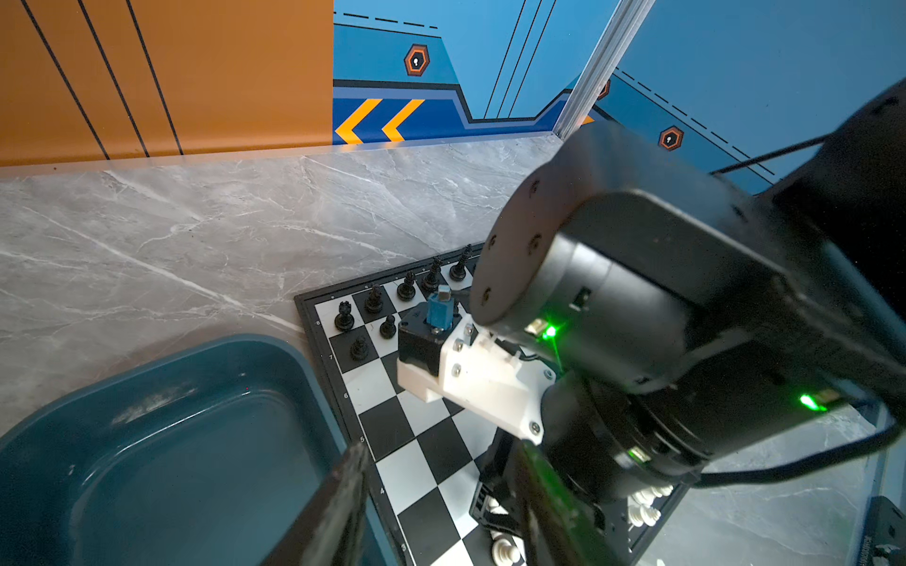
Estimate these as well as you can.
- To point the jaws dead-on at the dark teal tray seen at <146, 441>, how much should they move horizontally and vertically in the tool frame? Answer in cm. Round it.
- left: 21 centimeters; down: 11 centimeters
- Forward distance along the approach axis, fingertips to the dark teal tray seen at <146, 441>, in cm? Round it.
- 9 centimeters
